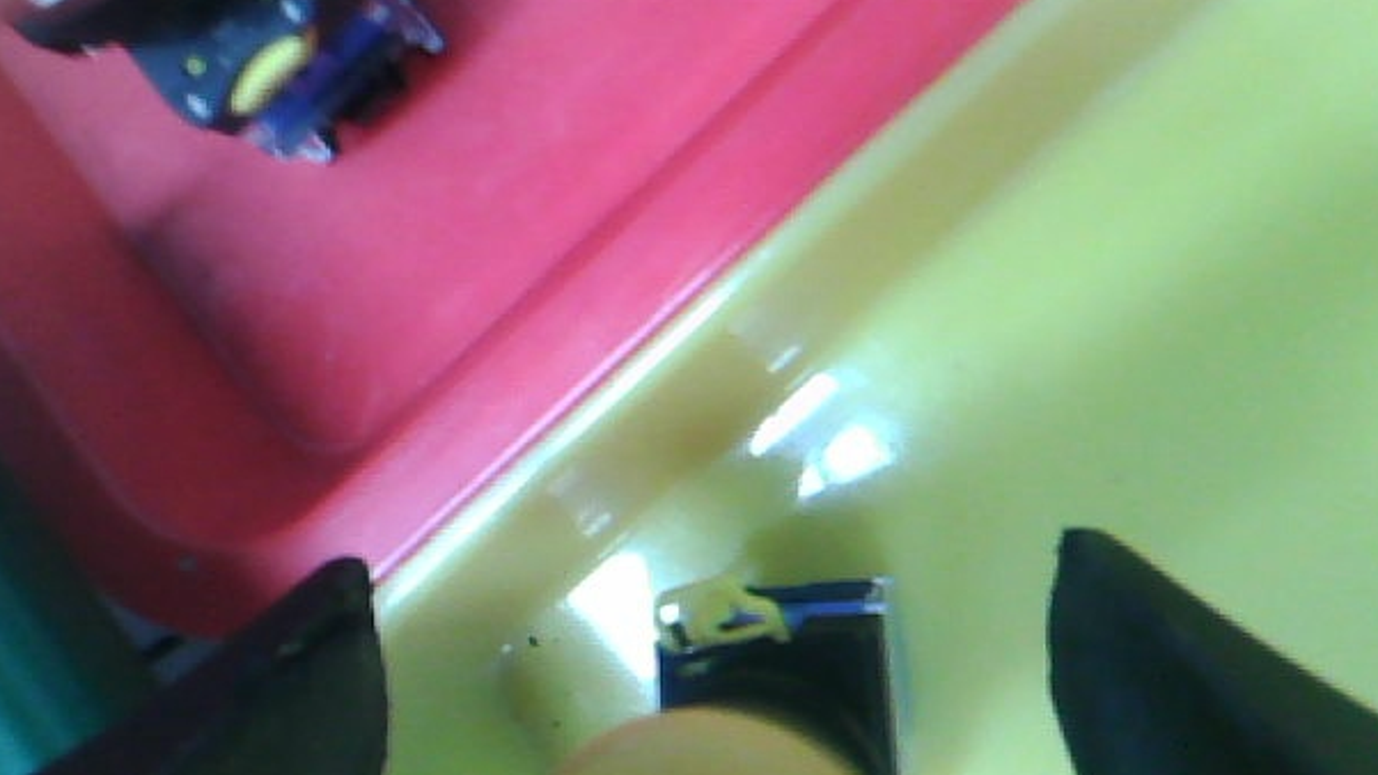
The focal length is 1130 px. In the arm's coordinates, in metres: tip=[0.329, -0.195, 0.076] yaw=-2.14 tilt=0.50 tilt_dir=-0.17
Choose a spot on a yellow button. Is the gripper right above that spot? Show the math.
Yellow button: at (285, 58)
Where the gripper would land: (790, 585)
Offset right in the image: about -0.063 m
Offset up in the image: about 0.072 m
Image right, in the arm's axes = (cos(yaw), sin(yaw)) = (cos(-2.14), sin(-2.14)) = (-0.539, -0.842)
Image up, in the arm's axes = (-sin(yaw), cos(yaw)) = (0.842, -0.539)
Move = offset right * image right + offset up * image up = -0.063 * (-0.539, -0.842) + 0.072 * (0.842, -0.539) = (0.095, 0.014) m
Target = tip + move = (0.329, -0.195) + (0.095, 0.014) = (0.424, -0.181) m
Length of the move = sqrt(0.095^2 + 0.014^2) = 0.096 m
Lined up (within 0.02 m)? 0.096 >= 0.02, so no
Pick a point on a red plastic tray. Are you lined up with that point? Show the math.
Red plastic tray: at (260, 363)
Where the gripper would land: (790, 585)
Offset right in the image: about -0.093 m
Offset up in the image: about 0.036 m
Image right, in the arm's axes = (cos(yaw), sin(yaw)) = (cos(-2.14), sin(-2.14)) = (-0.539, -0.842)
Image up, in the arm's axes = (-sin(yaw), cos(yaw)) = (0.842, -0.539)
Move = offset right * image right + offset up * image up = -0.093 * (-0.539, -0.842) + 0.036 * (0.842, -0.539) = (0.080, 0.059) m
Target = tip + move = (0.329, -0.195) + (0.080, 0.059) = (0.409, -0.136) m
Length of the move = sqrt(0.080^2 + 0.059^2) = 0.099 m
Lined up (within 0.02 m)? 0.099 >= 0.02, so no
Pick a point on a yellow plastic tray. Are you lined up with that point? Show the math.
Yellow plastic tray: at (1120, 292)
Where the gripper would land: (790, 585)
Offset right in the image: about 0.047 m
Offset up in the image: about 0.040 m
Image right, in the arm's axes = (cos(yaw), sin(yaw)) = (cos(-2.14), sin(-2.14)) = (-0.539, -0.842)
Image up, in the arm's axes = (-sin(yaw), cos(yaw)) = (0.842, -0.539)
Move = offset right * image right + offset up * image up = 0.047 * (-0.539, -0.842) + 0.040 * (0.842, -0.539) = (0.008, -0.061) m
Target = tip + move = (0.329, -0.195) + (0.008, -0.061) = (0.337, -0.256) m
Length of the move = sqrt(0.008^2 + (-0.061)^2) = 0.062 m
Lined up (within 0.02 m)? 0.062 >= 0.02, so no
